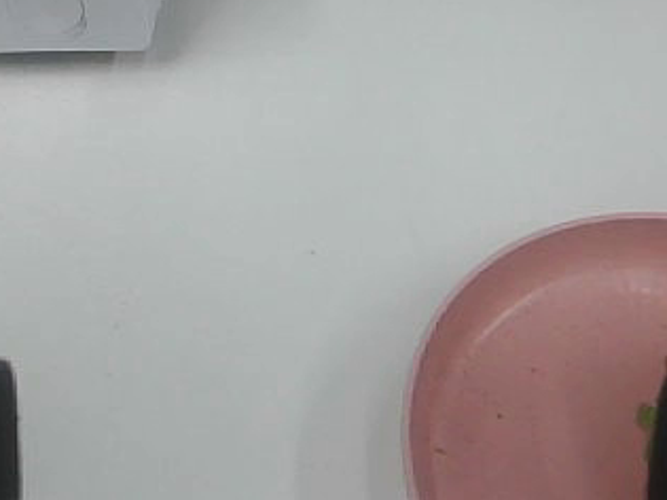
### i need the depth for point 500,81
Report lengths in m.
0.518 m

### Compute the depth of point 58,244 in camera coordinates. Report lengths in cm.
45.7 cm

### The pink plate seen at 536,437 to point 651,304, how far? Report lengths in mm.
82 mm

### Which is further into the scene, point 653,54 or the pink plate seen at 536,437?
Point 653,54

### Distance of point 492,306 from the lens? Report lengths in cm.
41.6 cm

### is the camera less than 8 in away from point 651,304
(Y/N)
N

